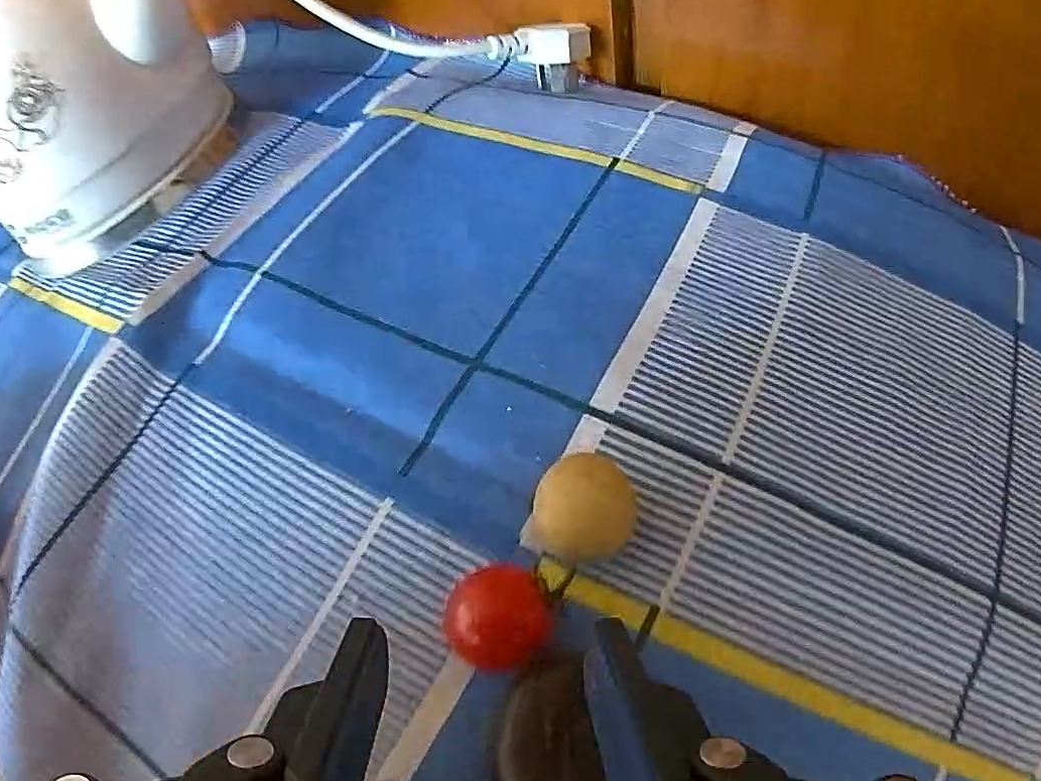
After rotating the frame by 180°, which direction from the kettle at 70,90, left or right, would you look to find the small tan ball at 584,509?

left

Suppose a hand passes sideways just in front of the lens, blocking the kettle at 70,90 earlier than the small tan ball at 584,509. From which side, left or right, did it enter?

left

